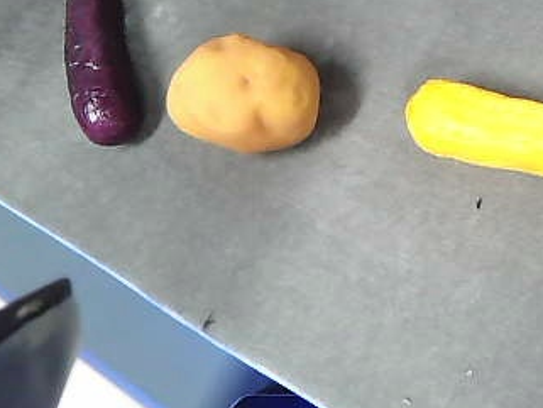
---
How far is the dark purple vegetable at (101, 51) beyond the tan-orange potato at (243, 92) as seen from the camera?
about 79 millimeters
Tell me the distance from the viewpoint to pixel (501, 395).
about 356 millimeters
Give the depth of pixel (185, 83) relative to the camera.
about 421 millimeters
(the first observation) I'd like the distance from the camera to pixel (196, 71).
about 416 millimeters
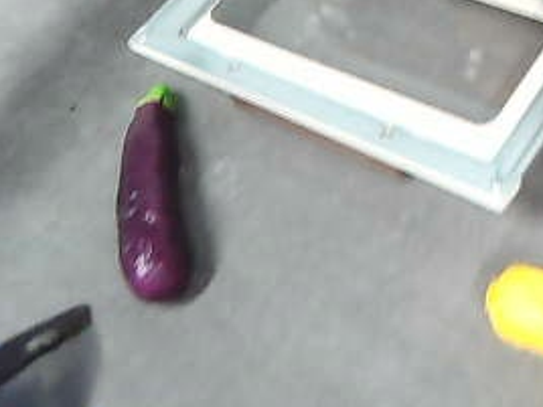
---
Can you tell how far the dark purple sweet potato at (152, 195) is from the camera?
about 556 millimeters
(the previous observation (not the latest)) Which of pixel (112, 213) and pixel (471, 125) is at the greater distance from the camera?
pixel (112, 213)
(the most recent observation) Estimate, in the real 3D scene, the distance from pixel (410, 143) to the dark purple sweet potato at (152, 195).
about 156 millimeters
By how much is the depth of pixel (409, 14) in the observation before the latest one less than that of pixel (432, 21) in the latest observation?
173 millimeters
